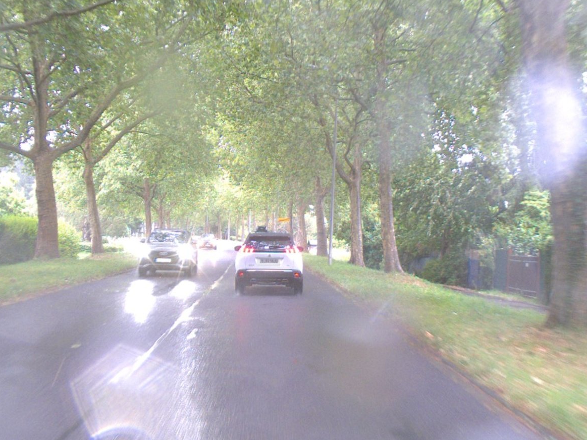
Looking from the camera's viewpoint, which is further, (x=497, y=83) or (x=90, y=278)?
(x=90, y=278)

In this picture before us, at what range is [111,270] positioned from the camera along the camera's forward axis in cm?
2844

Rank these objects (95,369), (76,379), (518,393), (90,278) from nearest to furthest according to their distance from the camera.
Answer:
1. (518,393)
2. (76,379)
3. (95,369)
4. (90,278)

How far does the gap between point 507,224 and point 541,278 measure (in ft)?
19.0

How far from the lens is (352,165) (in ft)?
138

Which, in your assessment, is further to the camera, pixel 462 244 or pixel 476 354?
pixel 462 244

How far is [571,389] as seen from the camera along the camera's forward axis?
7293mm

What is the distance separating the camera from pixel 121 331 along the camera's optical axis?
1226cm

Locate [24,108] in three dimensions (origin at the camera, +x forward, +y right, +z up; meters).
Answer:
(37.99, -12.45, 4.90)

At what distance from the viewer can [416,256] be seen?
54.9 m

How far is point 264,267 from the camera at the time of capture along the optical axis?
20149 millimetres

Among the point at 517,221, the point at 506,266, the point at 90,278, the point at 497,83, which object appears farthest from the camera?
the point at 517,221

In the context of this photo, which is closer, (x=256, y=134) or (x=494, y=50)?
(x=494, y=50)

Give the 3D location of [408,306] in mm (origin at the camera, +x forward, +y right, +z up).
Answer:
(15695, 2216, -1589)

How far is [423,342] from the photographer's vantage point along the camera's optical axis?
11.4 metres

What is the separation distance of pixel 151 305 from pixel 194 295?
2.59m

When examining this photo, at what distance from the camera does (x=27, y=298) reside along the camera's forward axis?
17562mm

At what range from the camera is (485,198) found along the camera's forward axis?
4930cm

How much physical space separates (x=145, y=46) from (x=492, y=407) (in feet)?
69.6

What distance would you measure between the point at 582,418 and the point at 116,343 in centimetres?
680

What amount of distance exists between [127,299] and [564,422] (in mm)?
12671

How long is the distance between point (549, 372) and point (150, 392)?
4.11m

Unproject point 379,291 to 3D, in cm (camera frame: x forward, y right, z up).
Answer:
(1867, 198, -158)
